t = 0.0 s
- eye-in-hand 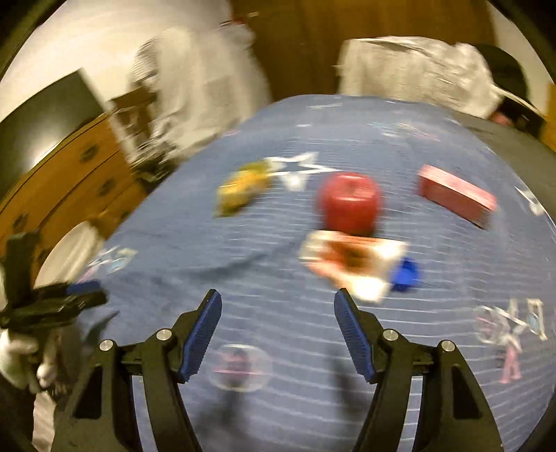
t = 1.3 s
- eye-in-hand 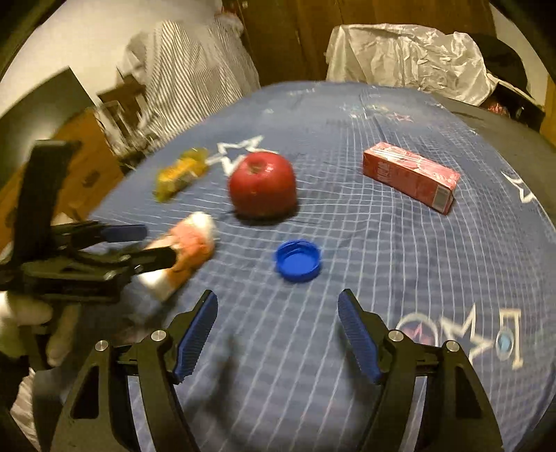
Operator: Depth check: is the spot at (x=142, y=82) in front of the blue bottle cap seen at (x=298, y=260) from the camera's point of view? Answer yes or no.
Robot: no
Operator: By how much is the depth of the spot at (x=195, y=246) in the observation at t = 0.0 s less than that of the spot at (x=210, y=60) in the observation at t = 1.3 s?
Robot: 812 millimeters
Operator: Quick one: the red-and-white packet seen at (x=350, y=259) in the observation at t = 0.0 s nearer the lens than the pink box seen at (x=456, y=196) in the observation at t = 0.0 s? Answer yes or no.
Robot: yes
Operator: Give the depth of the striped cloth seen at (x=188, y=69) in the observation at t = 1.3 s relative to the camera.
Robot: around 924 millimeters
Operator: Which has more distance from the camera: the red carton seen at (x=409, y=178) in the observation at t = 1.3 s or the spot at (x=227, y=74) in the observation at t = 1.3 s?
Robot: the spot at (x=227, y=74) in the observation at t = 1.3 s
